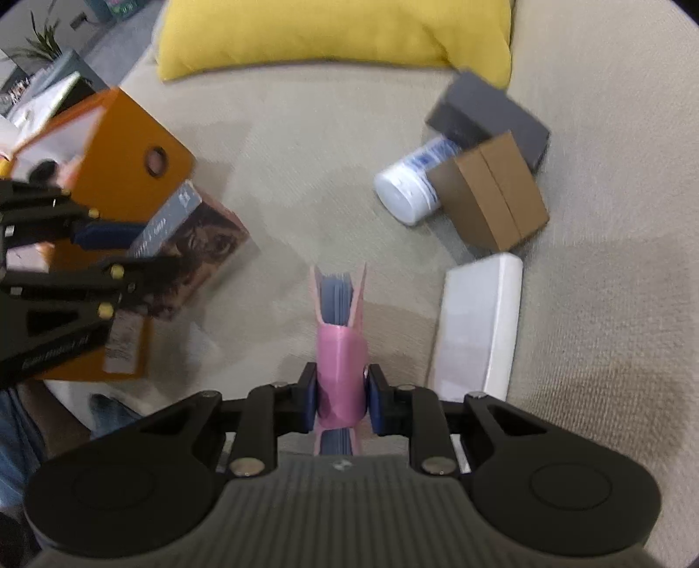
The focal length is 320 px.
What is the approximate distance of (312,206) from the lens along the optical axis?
0.782 feet

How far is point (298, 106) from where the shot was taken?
0.265 meters

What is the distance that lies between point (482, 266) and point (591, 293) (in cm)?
7.4

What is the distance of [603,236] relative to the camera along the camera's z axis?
11.4 centimetres

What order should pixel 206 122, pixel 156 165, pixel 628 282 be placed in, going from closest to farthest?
pixel 628 282, pixel 156 165, pixel 206 122

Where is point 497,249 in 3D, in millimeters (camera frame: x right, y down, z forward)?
(81, -27, 163)

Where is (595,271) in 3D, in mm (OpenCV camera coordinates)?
(111, -12, 117)

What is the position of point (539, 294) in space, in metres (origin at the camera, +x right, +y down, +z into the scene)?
(0.103, -0.003, 0.155)

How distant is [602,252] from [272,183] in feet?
0.759

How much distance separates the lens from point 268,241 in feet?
0.778

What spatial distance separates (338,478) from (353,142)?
0.820 ft

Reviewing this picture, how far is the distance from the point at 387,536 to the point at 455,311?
16.9cm

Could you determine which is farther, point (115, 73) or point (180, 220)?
point (115, 73)

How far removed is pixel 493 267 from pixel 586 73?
14.5cm

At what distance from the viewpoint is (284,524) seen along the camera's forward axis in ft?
0.139

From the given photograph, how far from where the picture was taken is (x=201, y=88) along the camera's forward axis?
0.302m

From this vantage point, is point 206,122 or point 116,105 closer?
point 116,105

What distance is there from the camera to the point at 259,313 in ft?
0.743

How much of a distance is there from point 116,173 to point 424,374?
255 millimetres

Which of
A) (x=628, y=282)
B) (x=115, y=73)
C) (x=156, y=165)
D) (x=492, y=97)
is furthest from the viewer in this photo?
(x=115, y=73)

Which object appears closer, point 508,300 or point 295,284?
point 508,300

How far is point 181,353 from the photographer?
231 millimetres

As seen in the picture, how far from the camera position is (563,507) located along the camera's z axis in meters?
0.040
